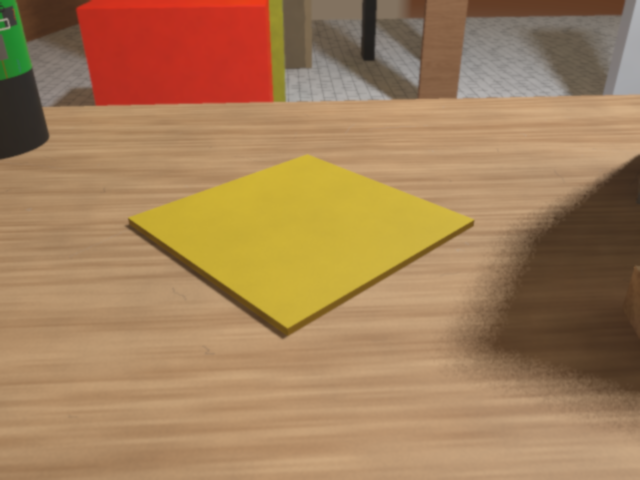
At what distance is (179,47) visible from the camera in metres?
1.886

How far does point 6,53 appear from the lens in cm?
29.0

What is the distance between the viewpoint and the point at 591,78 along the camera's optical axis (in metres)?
2.911

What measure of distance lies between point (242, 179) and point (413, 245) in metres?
0.095

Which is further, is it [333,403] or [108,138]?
[108,138]

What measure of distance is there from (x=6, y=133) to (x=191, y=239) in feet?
0.488

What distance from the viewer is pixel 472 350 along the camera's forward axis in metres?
0.172

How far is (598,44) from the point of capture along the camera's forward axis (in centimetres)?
362.4

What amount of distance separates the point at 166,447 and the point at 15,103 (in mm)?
234

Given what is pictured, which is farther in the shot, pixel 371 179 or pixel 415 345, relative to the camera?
pixel 371 179

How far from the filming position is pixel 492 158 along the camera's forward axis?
11.90 inches

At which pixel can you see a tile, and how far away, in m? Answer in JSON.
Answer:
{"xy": [299, 237], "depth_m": 0.225}

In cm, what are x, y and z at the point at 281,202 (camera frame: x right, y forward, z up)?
(-1.7, 25.1, 1.6)

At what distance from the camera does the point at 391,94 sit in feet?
8.803

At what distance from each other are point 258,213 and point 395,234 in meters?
0.059

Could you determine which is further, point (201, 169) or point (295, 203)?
point (201, 169)

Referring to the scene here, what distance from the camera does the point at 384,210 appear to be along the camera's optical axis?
24.4 centimetres

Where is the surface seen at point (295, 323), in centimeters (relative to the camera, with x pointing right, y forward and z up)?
(-0.8, 17.8, -2.6)
